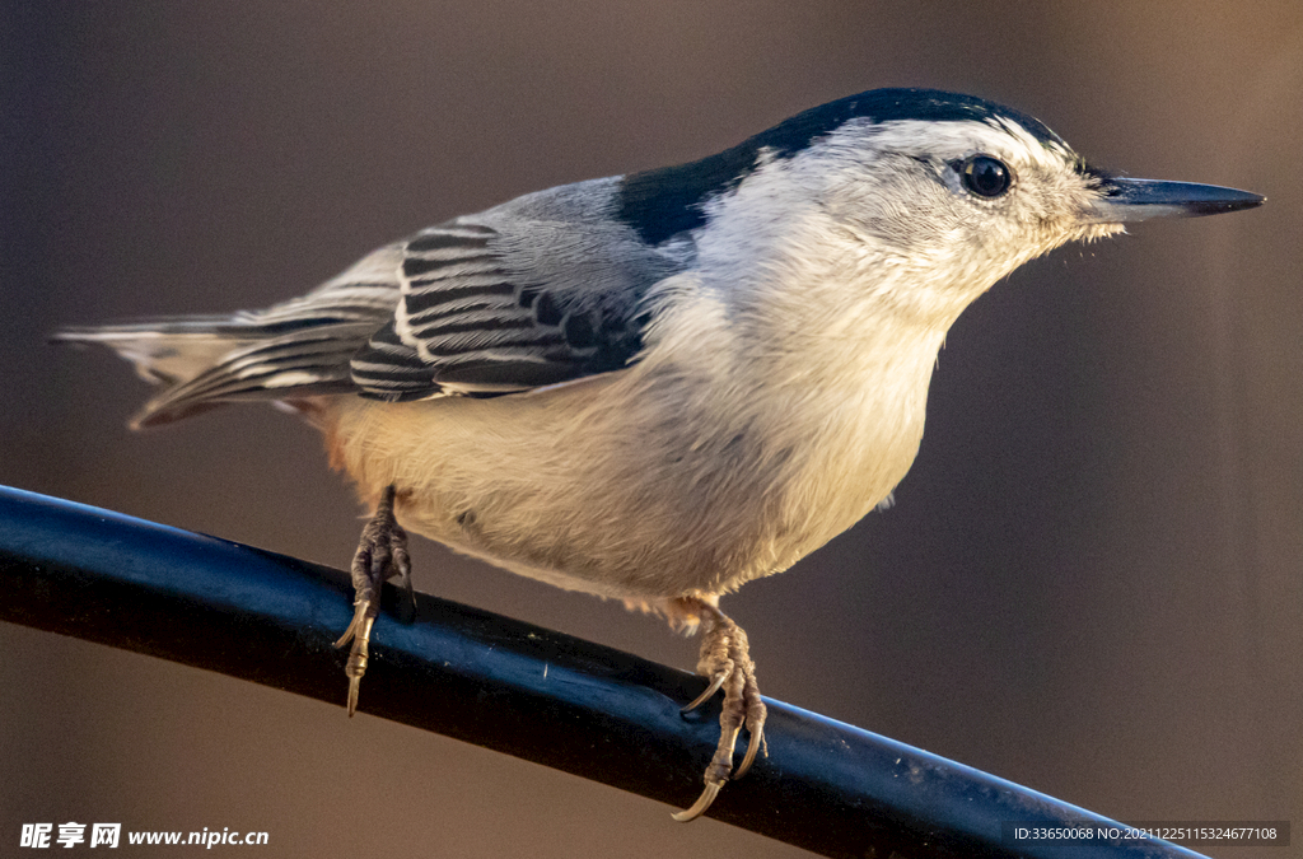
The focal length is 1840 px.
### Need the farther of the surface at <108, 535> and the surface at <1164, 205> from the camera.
The surface at <1164, 205>.

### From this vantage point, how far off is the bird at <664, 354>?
Around 19.0 cm.

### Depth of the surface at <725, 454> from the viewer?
Around 18.8 cm.

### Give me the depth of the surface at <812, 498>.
Around 19.1 cm.

